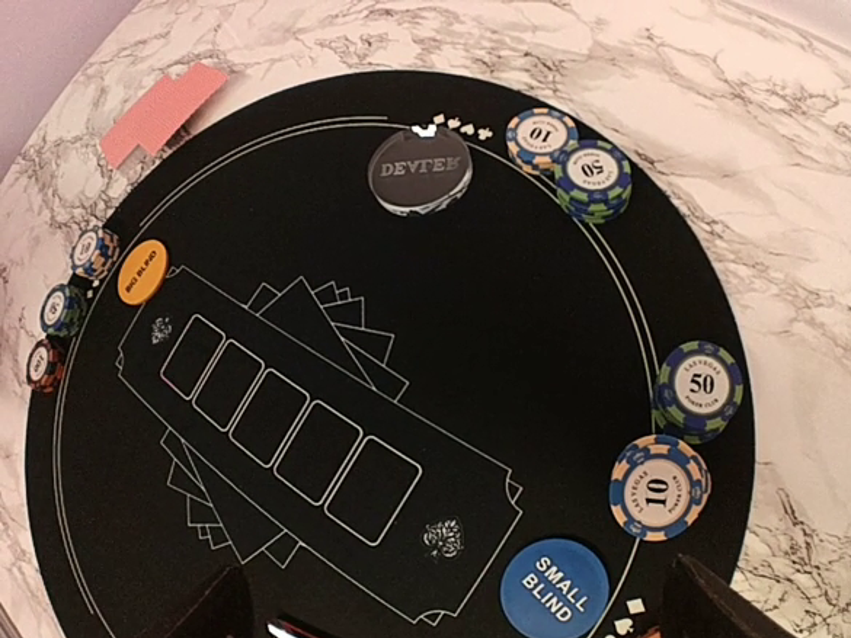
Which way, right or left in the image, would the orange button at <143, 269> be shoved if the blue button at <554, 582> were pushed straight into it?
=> left
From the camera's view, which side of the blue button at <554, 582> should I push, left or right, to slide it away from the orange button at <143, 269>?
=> left
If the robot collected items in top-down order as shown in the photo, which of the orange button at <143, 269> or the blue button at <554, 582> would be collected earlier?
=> the orange button
